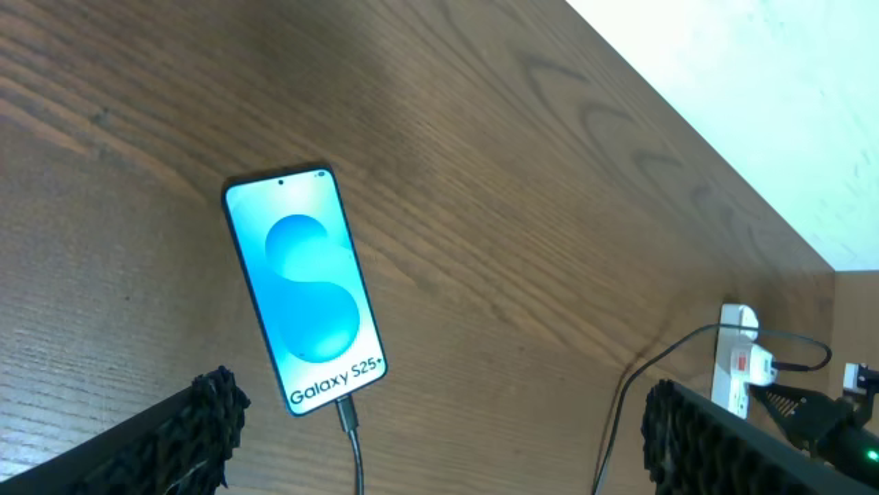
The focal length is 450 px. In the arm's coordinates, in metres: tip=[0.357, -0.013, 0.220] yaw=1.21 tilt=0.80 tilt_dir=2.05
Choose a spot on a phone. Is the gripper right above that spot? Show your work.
Phone: pixel (282, 205)
Going straight down, the gripper lands at: (235, 331)
Offset right in the image: about 0.022 m
Offset up in the image: about 0.082 m
Image right, in the arm's axes = (cos(yaw), sin(yaw)) = (cos(1.21), sin(1.21)) = (0.353, 0.936)
Image up, in the arm's axes = (-sin(yaw), cos(yaw)) = (-0.936, 0.353)
Move = offset right * image right + offset up * image up = 0.022 * (0.353, 0.936) + 0.082 * (-0.936, 0.353) = (-0.069, 0.050) m
Goal = tip + move = (0.357, -0.013) + (-0.069, 0.050) = (0.288, 0.037) m
Length of the move = sqrt((-0.069)^2 + 0.050^2) = 0.085 m
Lined up (within 0.02 m)? 0.085 >= 0.02, so no
